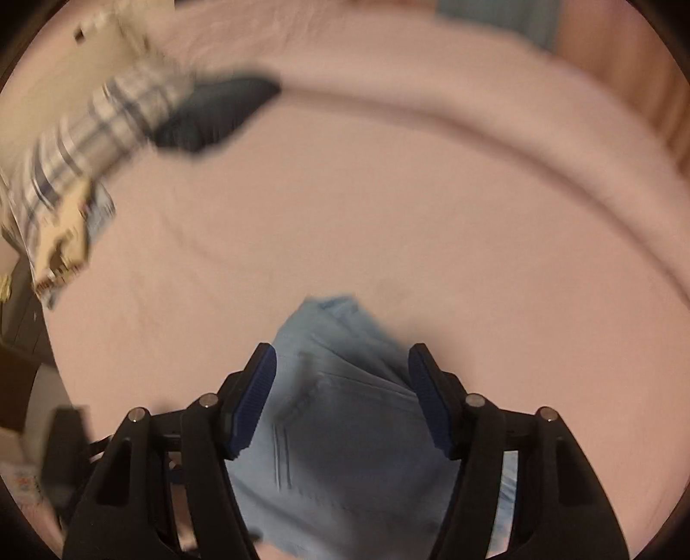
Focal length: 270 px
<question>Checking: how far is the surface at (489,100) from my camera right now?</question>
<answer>About 255 mm</answer>
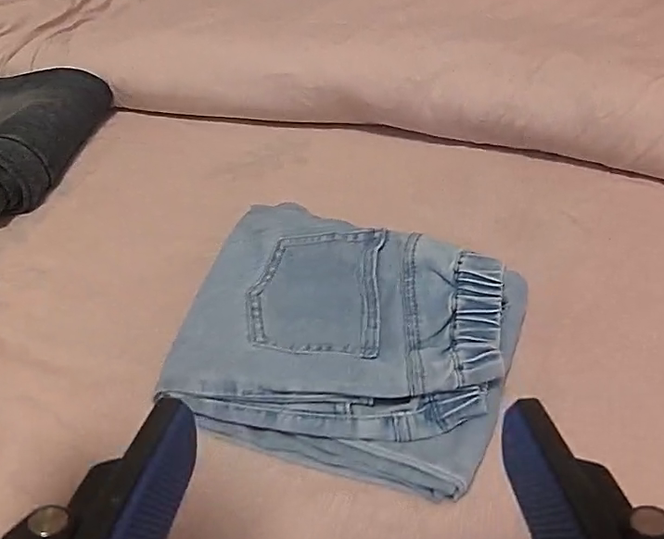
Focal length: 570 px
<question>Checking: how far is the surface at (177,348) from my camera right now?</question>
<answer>About 416 mm</answer>
